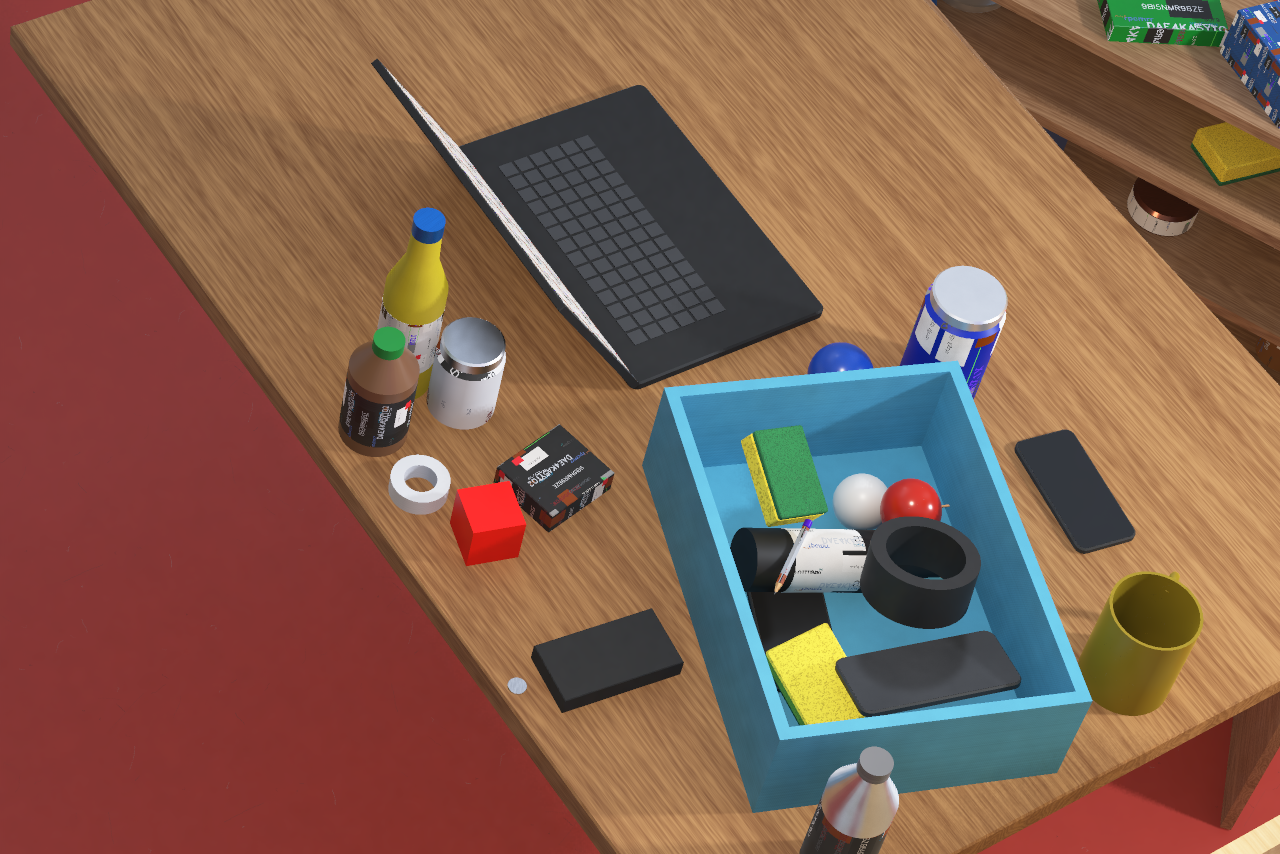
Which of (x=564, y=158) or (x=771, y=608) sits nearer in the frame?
(x=771, y=608)

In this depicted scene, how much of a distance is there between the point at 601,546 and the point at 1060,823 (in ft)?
3.57

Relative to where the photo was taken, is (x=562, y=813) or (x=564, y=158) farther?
(x=562, y=813)

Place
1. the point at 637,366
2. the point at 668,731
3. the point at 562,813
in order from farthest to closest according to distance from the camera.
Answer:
the point at 562,813
the point at 637,366
the point at 668,731

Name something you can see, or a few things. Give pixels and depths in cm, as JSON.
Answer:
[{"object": "bottle", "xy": [379, 395], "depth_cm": 314.2}]

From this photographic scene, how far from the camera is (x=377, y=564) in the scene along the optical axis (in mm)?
4125

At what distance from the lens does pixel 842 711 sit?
306.3 centimetres

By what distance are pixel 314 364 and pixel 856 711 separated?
2.104 ft

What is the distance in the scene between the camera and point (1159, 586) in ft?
10.38

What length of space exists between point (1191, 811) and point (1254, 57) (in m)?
0.93

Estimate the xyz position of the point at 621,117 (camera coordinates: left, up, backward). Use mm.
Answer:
(19, 326, -3539)

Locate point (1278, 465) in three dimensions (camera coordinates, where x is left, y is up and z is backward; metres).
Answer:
(-0.648, -0.039, -3.411)

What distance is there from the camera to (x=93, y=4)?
3523 millimetres

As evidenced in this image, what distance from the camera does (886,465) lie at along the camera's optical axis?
10.877 ft

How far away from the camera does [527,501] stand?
3.19 meters

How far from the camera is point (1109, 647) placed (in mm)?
3128

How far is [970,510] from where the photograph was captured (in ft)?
10.61

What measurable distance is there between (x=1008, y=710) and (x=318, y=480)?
4.603 feet
